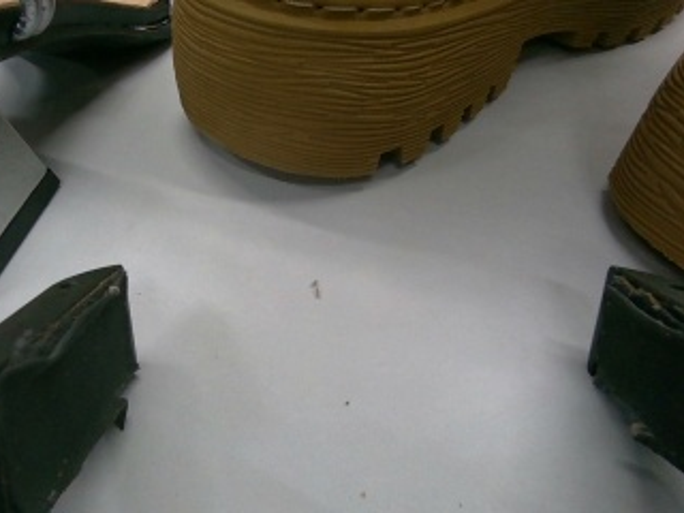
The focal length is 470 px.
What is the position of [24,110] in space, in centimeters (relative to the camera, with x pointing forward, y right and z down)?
(15.6, -11.1, -5.1)

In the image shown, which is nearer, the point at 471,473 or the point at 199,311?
the point at 471,473

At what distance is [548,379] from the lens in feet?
0.317

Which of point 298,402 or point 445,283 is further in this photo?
point 445,283

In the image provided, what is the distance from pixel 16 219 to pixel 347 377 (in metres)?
0.093

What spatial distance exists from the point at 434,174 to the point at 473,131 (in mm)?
28

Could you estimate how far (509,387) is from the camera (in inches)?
3.74

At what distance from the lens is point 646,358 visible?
0.243ft

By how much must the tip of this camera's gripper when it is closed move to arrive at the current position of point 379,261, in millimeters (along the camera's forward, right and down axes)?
(3, 6, -5)

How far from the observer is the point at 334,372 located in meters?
0.095

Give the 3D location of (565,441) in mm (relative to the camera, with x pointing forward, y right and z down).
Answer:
(88, 42, 35)

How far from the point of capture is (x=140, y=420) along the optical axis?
0.087 m

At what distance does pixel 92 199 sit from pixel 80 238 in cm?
1.5

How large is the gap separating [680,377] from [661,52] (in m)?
0.186

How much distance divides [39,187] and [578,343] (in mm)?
140

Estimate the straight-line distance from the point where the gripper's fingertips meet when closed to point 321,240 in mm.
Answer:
15

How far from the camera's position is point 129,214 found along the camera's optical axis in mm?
123

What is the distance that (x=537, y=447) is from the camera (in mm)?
87

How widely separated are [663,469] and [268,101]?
109 millimetres

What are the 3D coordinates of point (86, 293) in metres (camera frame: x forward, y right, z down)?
(0.070, -0.040, 0.006)

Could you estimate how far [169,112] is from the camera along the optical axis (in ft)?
0.516

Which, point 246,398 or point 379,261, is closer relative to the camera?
point 246,398

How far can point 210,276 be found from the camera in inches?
4.35

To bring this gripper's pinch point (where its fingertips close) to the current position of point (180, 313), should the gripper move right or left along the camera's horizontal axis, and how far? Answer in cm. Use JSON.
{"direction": "left", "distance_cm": 4.0}

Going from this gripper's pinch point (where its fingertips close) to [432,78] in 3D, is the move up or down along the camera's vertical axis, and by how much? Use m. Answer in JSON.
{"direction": "up", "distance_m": 0.052}
